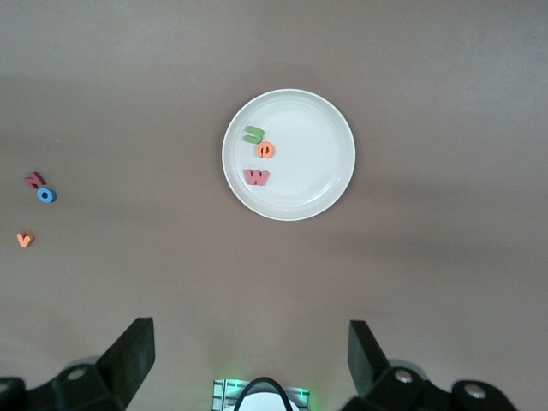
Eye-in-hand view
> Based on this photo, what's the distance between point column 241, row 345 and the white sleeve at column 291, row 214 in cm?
not in this picture
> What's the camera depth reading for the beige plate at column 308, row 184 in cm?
about 52.7cm
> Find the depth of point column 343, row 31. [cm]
about 46.0cm
